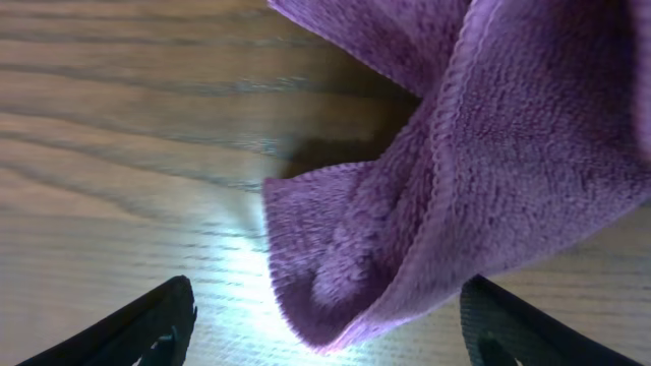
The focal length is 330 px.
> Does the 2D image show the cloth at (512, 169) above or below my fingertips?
above
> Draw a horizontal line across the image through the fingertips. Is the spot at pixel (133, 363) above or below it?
below
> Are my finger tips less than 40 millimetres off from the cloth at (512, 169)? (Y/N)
N
